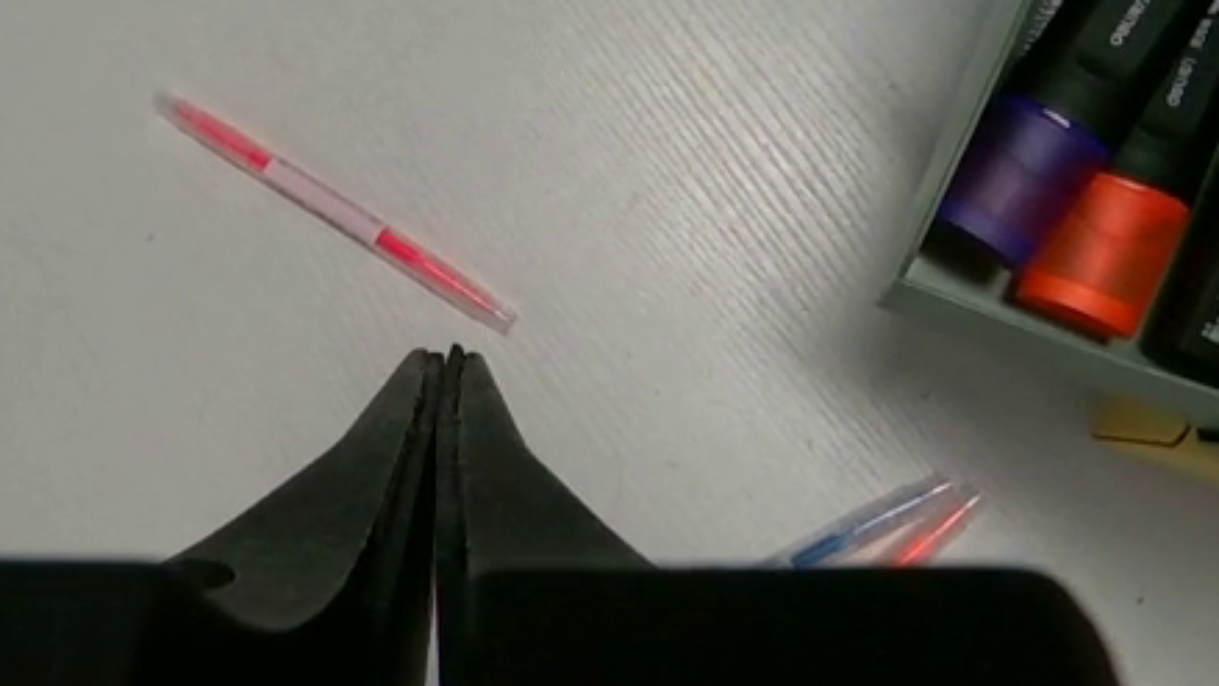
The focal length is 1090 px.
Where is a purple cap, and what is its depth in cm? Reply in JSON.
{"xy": [1031, 159], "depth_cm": 24.0}
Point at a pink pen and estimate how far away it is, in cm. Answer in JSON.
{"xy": [204, 129], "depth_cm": 38.8}
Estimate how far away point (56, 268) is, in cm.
39.6
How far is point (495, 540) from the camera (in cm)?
8.5
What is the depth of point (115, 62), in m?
0.403
